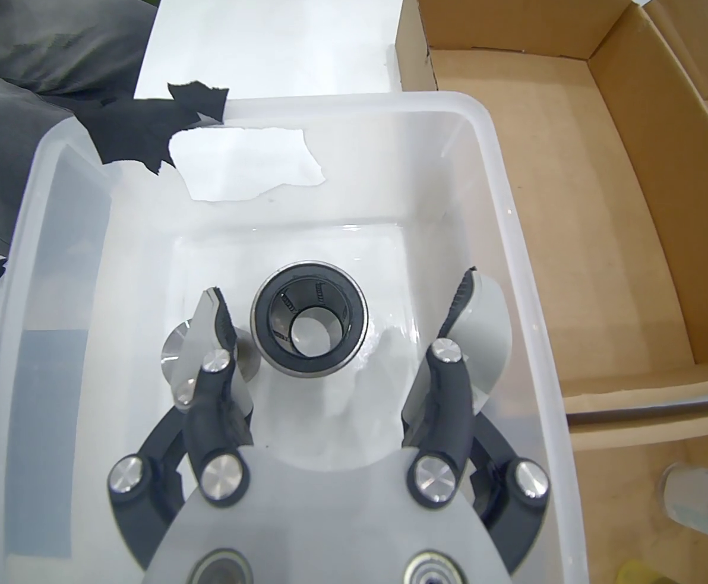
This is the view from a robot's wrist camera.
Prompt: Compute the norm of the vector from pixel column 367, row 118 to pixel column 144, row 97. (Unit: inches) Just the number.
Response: 9.6

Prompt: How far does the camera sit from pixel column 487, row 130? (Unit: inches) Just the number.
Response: 4.7

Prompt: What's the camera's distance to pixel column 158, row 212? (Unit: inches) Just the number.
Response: 6.9

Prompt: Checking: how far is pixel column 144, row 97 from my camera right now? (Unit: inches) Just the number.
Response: 9.1

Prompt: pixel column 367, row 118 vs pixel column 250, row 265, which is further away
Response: pixel column 250, row 265

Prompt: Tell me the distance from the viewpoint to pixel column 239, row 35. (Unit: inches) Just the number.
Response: 10.1

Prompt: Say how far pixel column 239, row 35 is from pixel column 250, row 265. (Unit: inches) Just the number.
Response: 9.7

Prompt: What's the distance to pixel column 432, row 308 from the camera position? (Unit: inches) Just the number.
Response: 7.3

